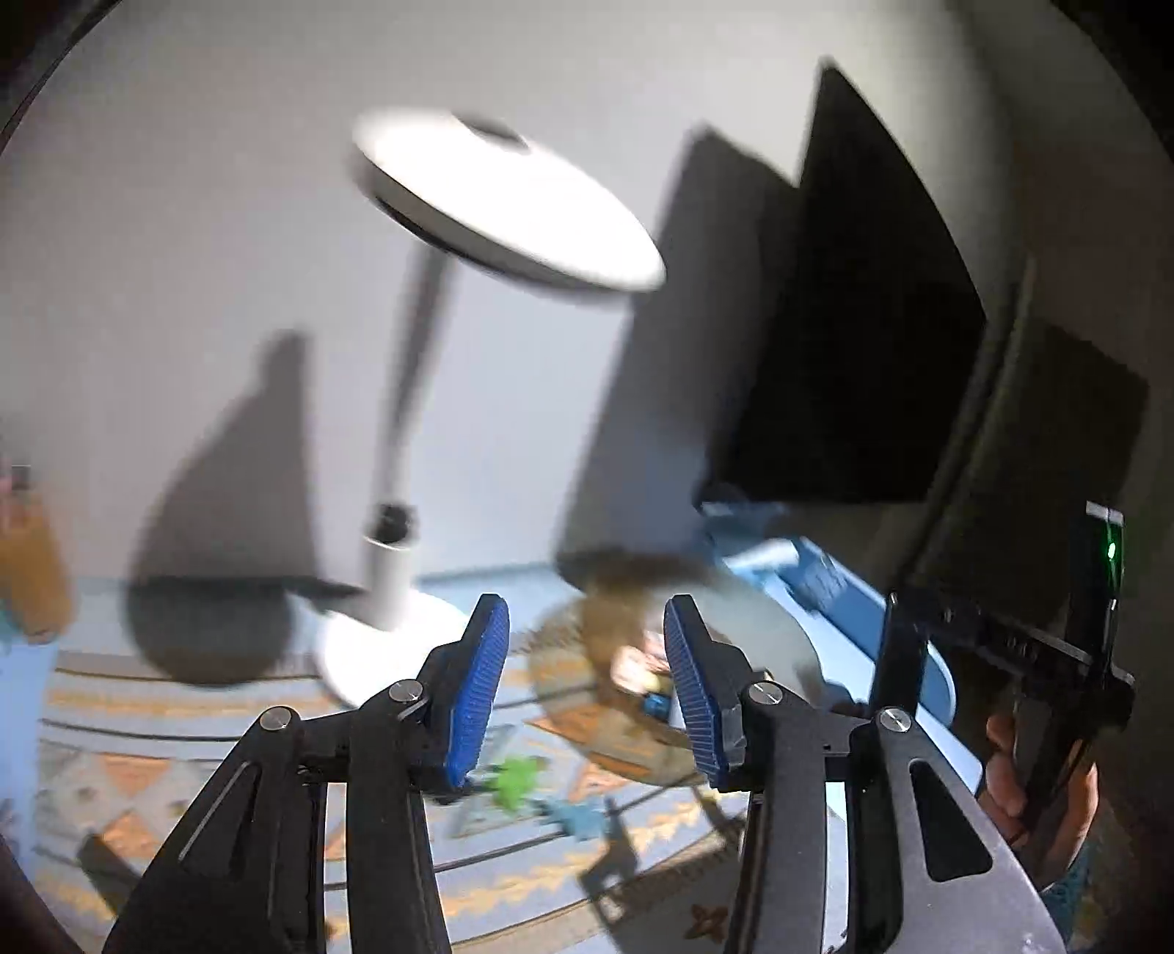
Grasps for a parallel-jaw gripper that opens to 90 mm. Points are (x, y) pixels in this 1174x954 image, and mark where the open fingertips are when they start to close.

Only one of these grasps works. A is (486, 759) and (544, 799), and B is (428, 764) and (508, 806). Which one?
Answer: A

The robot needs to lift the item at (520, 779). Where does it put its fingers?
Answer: [[490, 766], [538, 792]]

